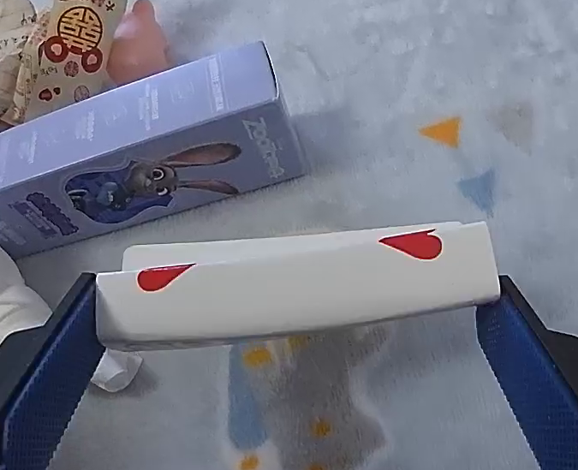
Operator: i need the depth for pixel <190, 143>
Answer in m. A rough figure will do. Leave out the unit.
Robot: 0.17
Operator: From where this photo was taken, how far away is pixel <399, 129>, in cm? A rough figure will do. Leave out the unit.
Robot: 20
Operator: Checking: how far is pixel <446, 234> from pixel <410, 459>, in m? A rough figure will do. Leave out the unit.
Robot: 0.08
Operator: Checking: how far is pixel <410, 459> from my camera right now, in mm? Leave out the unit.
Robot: 144
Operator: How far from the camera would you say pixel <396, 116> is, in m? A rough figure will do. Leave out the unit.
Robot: 0.20
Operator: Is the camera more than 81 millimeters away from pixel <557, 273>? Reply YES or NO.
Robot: YES
